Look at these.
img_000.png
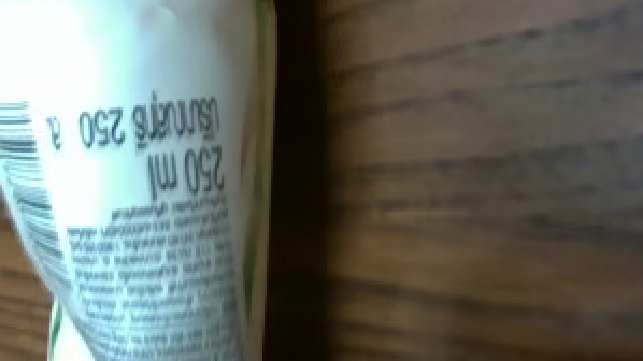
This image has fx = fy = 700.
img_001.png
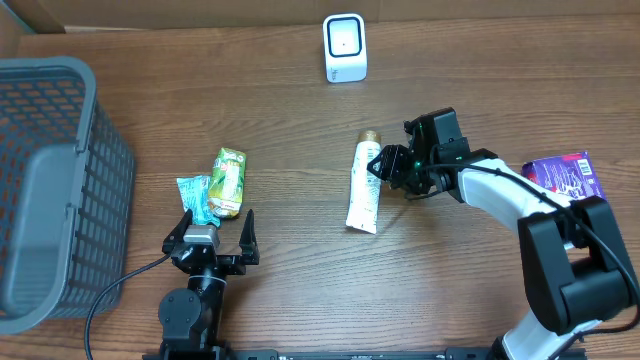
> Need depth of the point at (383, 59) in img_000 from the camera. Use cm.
11.1cm.
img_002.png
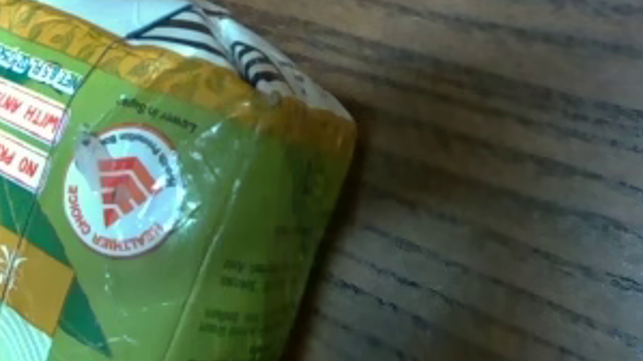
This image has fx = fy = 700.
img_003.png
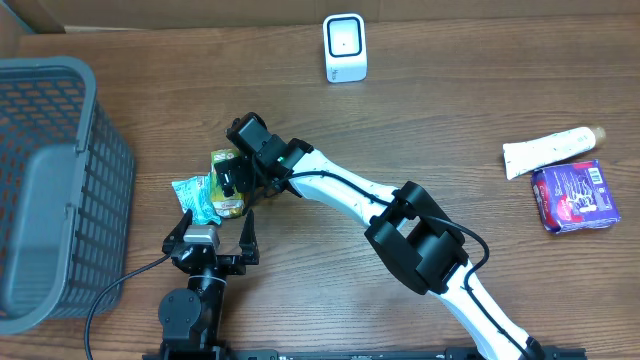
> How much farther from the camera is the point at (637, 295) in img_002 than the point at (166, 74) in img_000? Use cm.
2.4cm.
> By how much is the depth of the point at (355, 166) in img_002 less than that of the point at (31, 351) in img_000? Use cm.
5.5cm.
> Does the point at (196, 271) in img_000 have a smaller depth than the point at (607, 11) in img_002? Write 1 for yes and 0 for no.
1
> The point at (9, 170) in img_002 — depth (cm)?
8.4cm.
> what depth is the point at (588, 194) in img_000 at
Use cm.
10.1cm.
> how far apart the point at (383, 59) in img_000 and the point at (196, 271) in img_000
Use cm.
4.6cm.
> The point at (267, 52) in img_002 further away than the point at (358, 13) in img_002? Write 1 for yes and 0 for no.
0
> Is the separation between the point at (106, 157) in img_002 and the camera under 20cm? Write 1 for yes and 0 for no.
1
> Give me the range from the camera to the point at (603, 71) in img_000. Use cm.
9.8cm.
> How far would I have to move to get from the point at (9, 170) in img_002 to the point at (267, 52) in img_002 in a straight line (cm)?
3.7cm.
